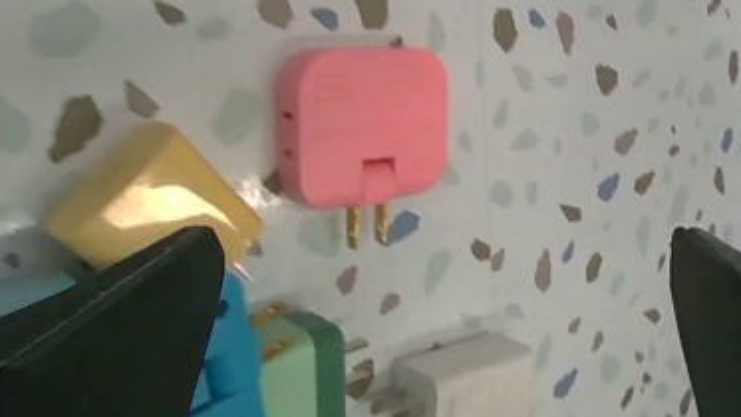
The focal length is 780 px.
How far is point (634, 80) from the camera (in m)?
0.409
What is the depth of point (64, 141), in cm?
22.0
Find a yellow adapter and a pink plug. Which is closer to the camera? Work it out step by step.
Yellow adapter: at (157, 199), depth ≈ 21.2 cm
Pink plug: at (362, 124), depth ≈ 27.1 cm
Comparison: 21.2 < 27.1
Closer: yellow adapter
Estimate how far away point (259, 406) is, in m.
0.226
